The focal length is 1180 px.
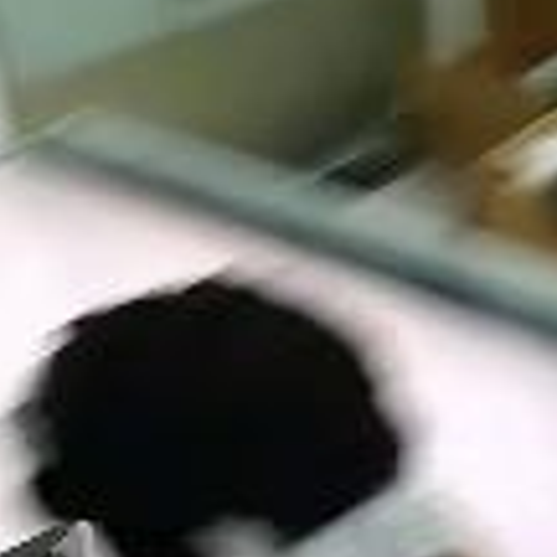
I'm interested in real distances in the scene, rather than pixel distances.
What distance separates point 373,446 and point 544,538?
0.464 feet

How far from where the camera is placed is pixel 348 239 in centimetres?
128.7

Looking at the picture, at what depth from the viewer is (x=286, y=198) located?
137.9cm

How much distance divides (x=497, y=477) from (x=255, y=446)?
20.5cm

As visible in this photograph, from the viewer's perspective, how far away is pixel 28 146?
156.5 centimetres

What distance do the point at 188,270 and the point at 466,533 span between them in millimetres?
501

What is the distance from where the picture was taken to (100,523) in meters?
0.819

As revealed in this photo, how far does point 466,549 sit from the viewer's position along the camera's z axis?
0.832 meters

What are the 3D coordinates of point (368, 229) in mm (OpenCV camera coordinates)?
(98, -53, 1295)

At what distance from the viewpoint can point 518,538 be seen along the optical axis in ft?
2.758

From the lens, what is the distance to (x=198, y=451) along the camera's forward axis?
32.63 inches

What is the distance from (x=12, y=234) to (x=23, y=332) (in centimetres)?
22.8

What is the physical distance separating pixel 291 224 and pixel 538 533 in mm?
573

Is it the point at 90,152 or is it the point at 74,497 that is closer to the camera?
the point at 74,497

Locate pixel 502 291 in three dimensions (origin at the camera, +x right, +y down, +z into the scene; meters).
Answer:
(0.225, 0.013, 1.183)

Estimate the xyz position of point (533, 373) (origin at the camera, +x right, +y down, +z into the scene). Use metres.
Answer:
(0.229, 0.085, 1.052)

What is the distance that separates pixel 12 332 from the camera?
1.136m

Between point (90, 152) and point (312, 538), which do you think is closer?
point (312, 538)

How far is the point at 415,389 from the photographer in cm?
102.9

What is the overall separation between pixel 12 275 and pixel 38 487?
445 millimetres

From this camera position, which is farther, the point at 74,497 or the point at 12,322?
the point at 12,322
